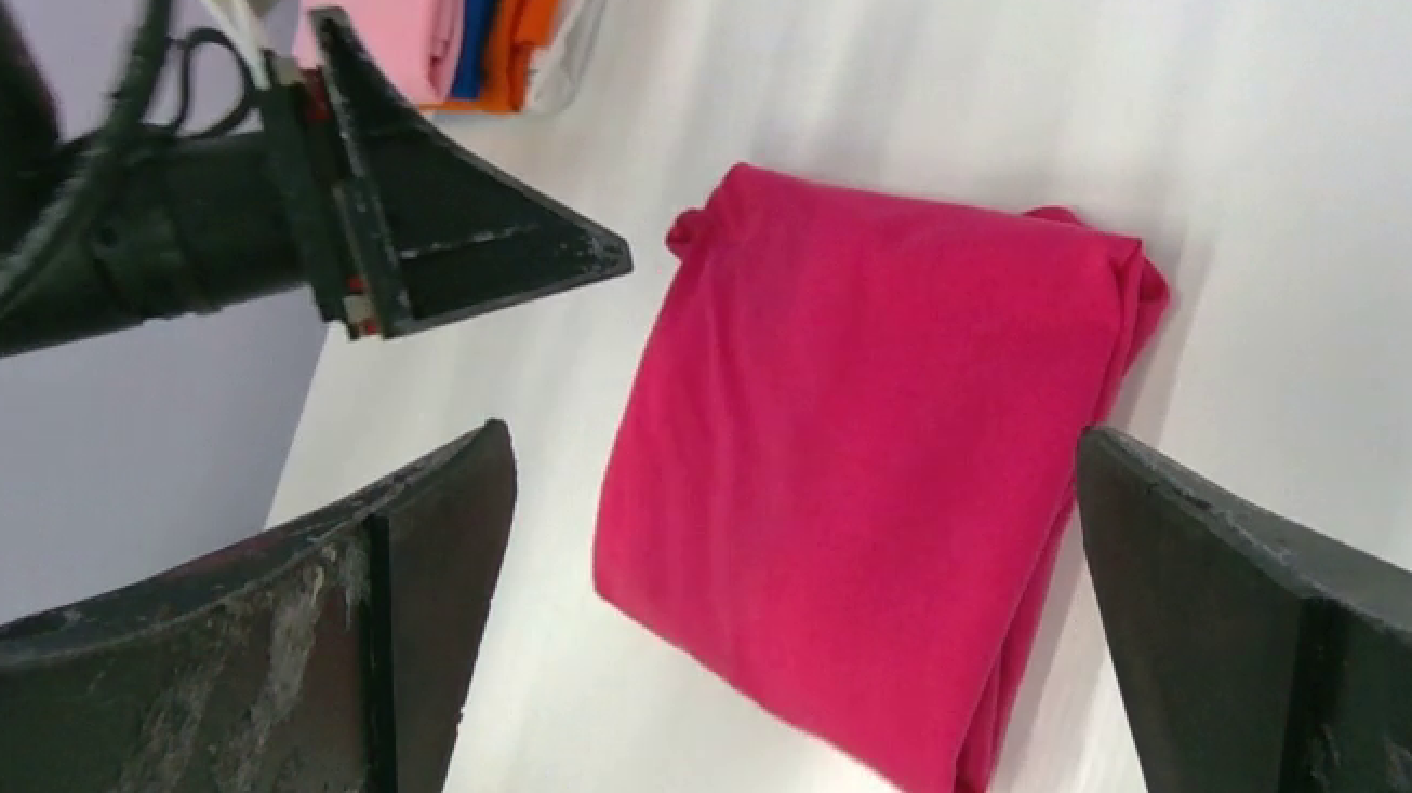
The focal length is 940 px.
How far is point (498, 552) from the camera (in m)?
0.142
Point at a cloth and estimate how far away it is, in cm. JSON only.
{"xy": [896, 342], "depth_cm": 35.1}
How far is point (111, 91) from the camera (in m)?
0.656
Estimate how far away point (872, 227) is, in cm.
37.2
